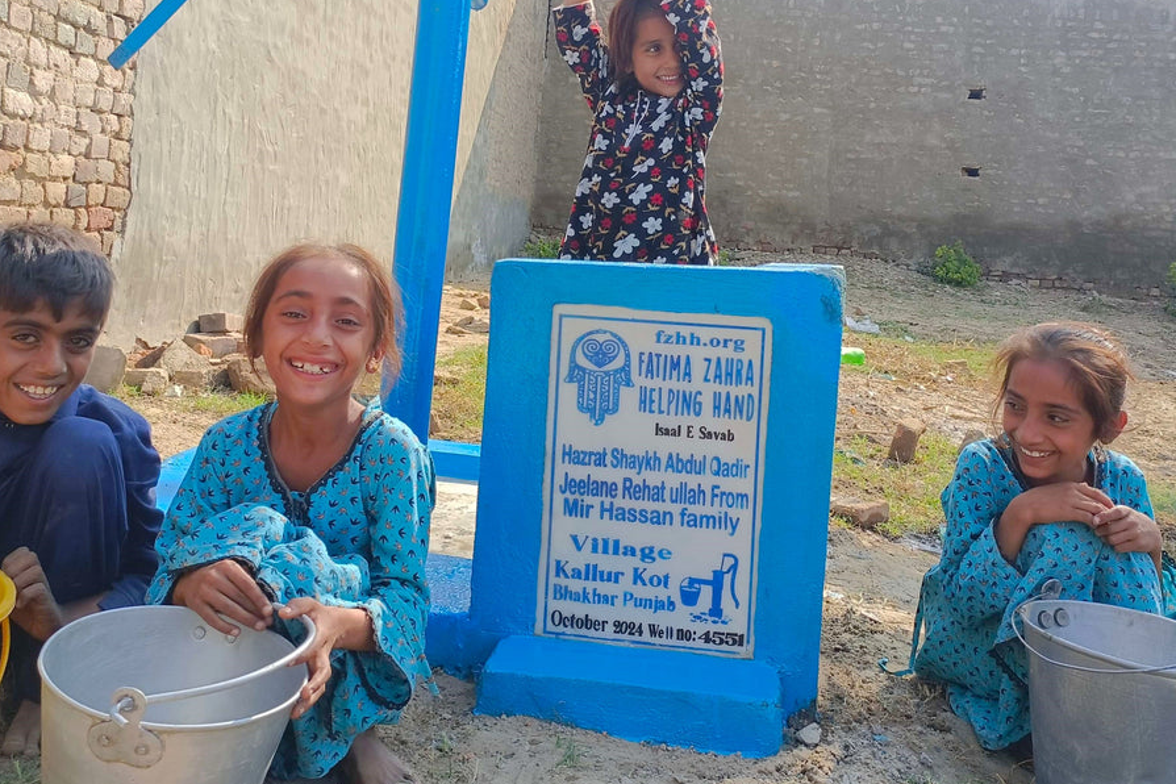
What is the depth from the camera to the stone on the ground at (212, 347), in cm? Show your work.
Opposite edges: (182, 340), (242, 344)
True span across the line of sight: about 31.5 cm
Span in pixels = sqrt((242 - 182)^2 + (344 - 340)^2) = 60 px
Focal length: about 1030 px
Distance from the camera = focal length * true span / span in pixels = 1030 * 31.5 / 60 = 540.8 cm
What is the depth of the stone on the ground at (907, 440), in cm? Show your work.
Opposite edges: (913, 420), (898, 464)
True span across the line of sight: about 20.9 cm
Span in pixels = sqrt((913 - 898)^2 + (464 - 420)^2) = 46 px
Distance from the camera = focal length * true span / span in pixels = 1030 * 20.9 / 46 = 468.0 cm
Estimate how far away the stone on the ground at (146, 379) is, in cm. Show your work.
Opposite edges: (122, 381), (170, 381)
True span across the line of sight: about 21.5 cm
Span in pixels = 170 - 122 = 48 px
Distance from the camera = focal length * true span / span in pixels = 1030 * 21.5 / 48 = 461.4 cm
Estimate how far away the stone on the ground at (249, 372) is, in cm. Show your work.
Opposite edges: (229, 381), (271, 381)
True span across the line of sight: about 19.9 cm
Span in pixels = 271 - 229 = 42 px
Distance from the camera = focal length * true span / span in pixels = 1030 * 19.9 / 42 = 488.0 cm
